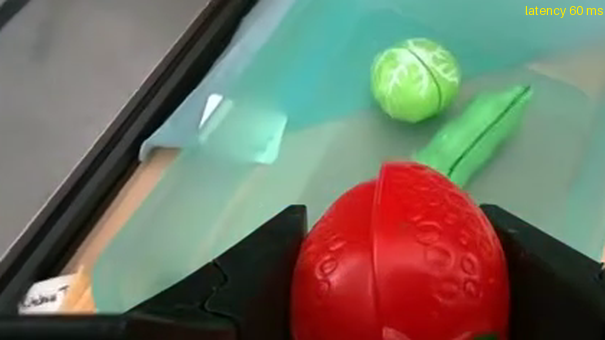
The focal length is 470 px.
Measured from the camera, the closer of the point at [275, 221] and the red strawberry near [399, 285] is the red strawberry near [399, 285].
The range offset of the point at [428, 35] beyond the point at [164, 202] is 6 centimeters.
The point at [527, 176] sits 26 centimeters from the camera.
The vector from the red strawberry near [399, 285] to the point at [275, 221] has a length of 3 centimeters.
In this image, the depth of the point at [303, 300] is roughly 8 centimeters.
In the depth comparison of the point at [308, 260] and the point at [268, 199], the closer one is the point at [308, 260].
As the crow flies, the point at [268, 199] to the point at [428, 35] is 16 centimeters.
